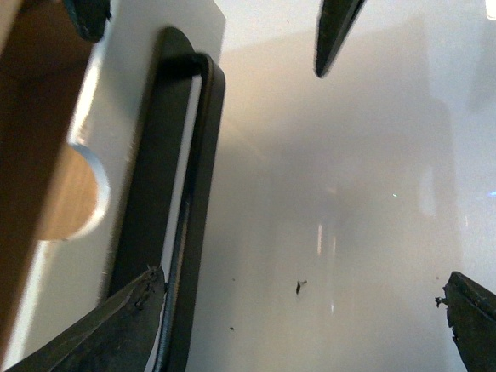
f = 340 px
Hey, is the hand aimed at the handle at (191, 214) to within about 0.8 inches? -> no
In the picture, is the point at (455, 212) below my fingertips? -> no
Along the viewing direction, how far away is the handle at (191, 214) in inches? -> 6.2
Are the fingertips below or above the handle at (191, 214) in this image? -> below
